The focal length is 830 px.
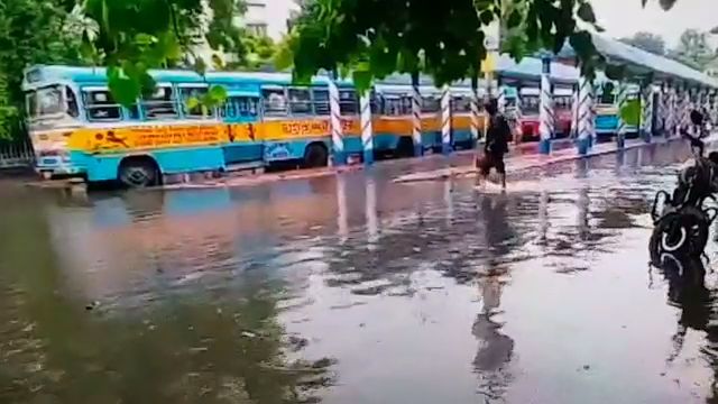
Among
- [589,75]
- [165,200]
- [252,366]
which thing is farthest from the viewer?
[165,200]

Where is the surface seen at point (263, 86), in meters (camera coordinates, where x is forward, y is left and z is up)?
(21.59, 2.49, 2.98)

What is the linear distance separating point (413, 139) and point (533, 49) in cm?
2448

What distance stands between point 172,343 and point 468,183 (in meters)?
12.0

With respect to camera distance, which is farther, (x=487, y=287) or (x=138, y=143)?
(x=138, y=143)

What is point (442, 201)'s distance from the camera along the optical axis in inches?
564

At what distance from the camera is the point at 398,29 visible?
9.22 feet

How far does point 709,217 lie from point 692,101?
112 feet

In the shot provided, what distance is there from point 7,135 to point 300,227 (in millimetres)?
16993

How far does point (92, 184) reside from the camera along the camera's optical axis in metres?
19.7

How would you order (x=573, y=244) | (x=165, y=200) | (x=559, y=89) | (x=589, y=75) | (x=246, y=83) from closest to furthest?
(x=589, y=75) < (x=573, y=244) < (x=165, y=200) < (x=246, y=83) < (x=559, y=89)

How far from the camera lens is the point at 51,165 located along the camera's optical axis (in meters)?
19.2

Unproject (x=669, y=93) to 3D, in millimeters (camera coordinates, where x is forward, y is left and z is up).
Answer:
(37250, -13886, 4846)

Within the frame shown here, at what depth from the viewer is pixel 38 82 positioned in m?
18.7

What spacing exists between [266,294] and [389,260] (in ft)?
6.02

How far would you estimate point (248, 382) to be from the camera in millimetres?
5059

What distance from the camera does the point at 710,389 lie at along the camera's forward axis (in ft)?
15.4

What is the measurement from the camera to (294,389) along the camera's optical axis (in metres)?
4.87

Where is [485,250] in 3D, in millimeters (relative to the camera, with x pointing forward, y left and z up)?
(9297, -1410, -545)

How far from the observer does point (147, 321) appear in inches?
263

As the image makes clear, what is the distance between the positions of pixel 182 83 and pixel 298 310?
45.2ft
